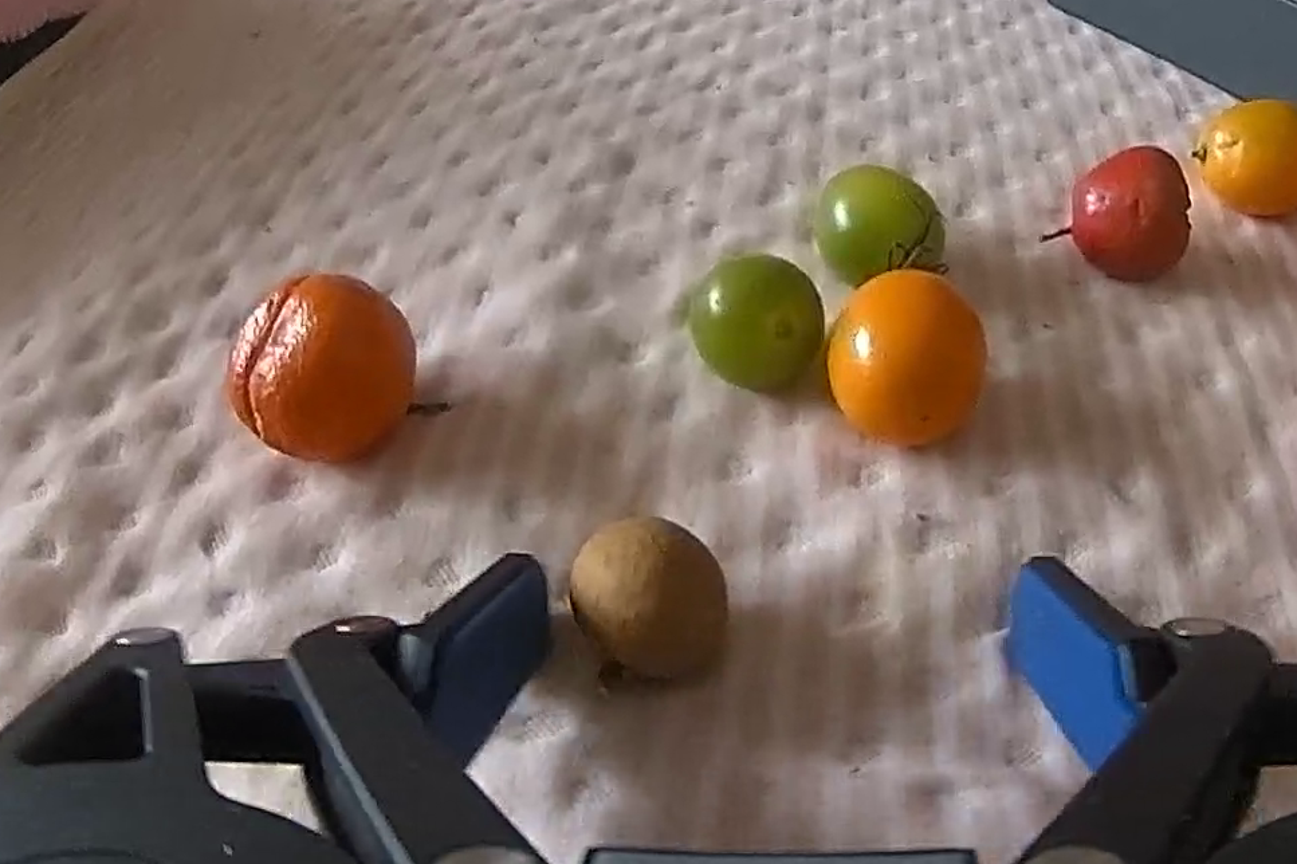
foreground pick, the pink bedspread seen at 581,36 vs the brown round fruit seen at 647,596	The brown round fruit
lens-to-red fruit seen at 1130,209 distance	22.1 cm
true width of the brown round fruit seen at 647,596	2.5 cm
